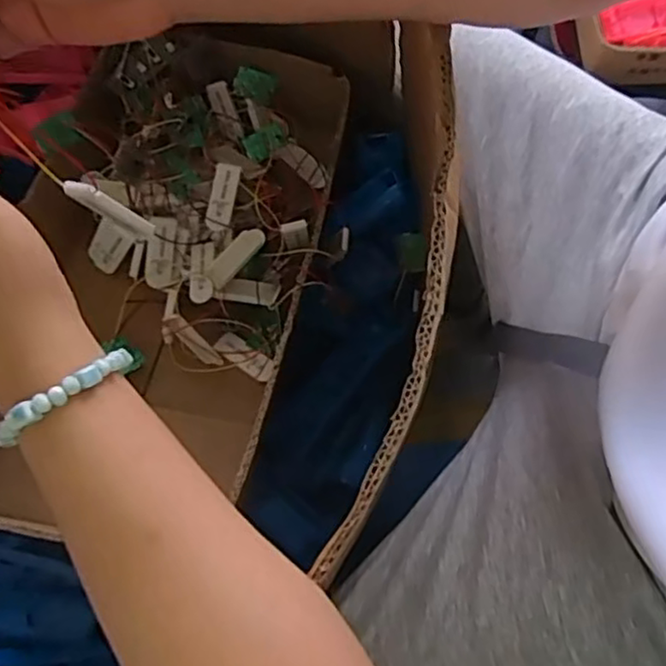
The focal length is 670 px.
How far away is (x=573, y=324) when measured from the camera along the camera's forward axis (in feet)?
1.51

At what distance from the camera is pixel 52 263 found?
0.921 feet

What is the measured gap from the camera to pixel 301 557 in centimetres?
53.7

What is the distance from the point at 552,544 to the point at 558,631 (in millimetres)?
53

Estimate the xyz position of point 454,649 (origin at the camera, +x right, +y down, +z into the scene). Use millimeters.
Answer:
(84, 214, 455)

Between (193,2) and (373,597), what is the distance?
414 mm

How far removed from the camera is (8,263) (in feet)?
0.85

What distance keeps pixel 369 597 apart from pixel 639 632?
0.19 m

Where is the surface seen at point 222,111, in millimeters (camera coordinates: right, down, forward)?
(-96, -199, 609)

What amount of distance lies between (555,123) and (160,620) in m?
0.45

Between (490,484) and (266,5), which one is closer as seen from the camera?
(266,5)

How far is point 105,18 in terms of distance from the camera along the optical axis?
31.0 centimetres

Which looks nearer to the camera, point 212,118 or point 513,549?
point 513,549

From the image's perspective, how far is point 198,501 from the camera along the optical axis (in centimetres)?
29.2

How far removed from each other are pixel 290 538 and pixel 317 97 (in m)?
0.39

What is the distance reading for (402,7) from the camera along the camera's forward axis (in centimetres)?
33.9

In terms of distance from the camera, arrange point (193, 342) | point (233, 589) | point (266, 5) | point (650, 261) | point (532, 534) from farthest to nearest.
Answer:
point (193, 342)
point (532, 534)
point (650, 261)
point (266, 5)
point (233, 589)

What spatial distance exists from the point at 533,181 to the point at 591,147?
51 mm

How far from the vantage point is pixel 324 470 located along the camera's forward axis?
551 millimetres

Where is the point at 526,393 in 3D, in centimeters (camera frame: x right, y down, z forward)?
(14.7, 4.5, 49.4)

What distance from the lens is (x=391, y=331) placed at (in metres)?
0.59

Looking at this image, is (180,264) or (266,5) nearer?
(266,5)

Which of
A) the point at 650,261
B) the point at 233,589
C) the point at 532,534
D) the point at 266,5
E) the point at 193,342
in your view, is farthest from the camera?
the point at 193,342
